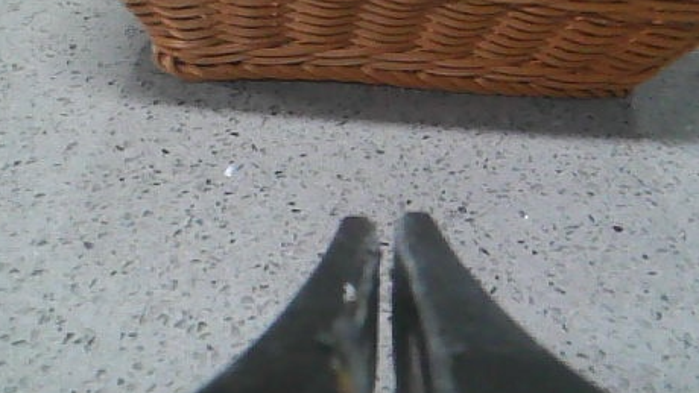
Q: Quick one: lateral offset from the jaws to the brown wicker basket seen at [417, 22]? Measure in cm.
A: 1.2 right
Q: For alignment with the brown wicker basket seen at [417, 22], how much vertical motion in the tool frame does the gripper need? Measure in cm.
A: 1.0 up
Q: Measured only along the gripper's pointing direction, how far away from the fingertips is the brown wicker basket seen at [417, 22]? Measure in cm.
A: 13.1
